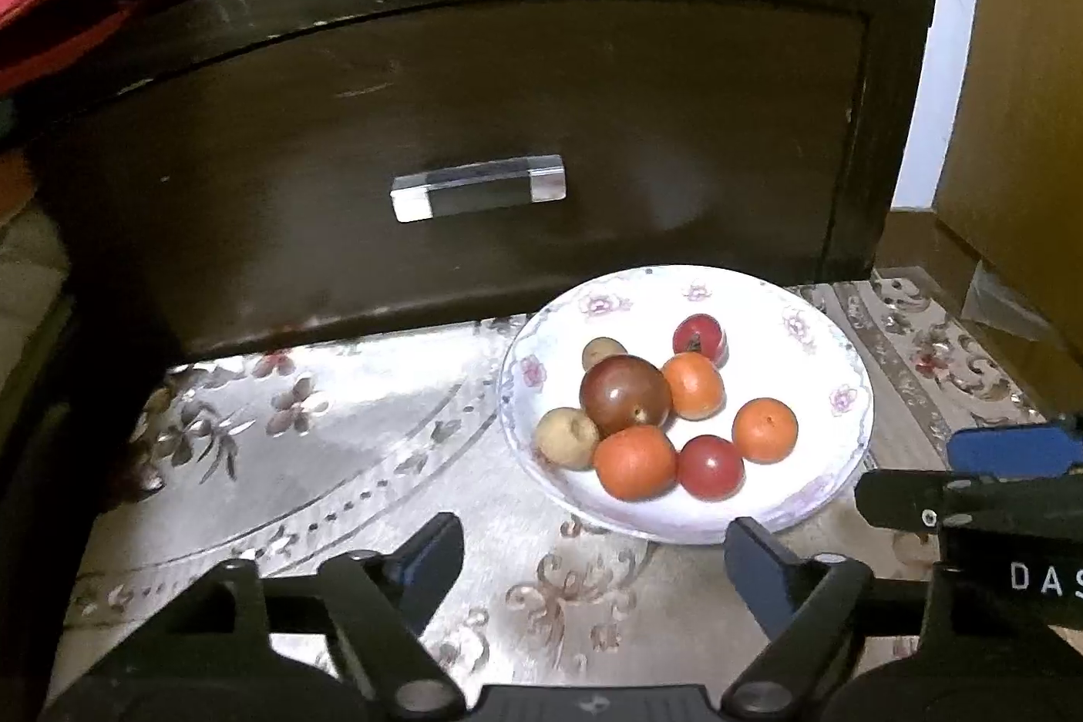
Query: How wide is the reddish-brown round fruit near (x=636, y=461) where the fingers would close on it in cm? Just the number.
Result: 3.3
Query: So how far is the white floral plate near (x=786, y=353) from the reddish-brown round fruit near (x=636, y=461) in cm? Just the number.
Result: 12.2
Query: Where along the depth axis is the reddish-brown round fruit near (x=636, y=461), counting from the camera in cm? Just the number.
Result: 23.0
Query: Where along the depth axis is the white floral plate near (x=786, y=353), counting from the camera in cm? Just the number.
Result: 29.9
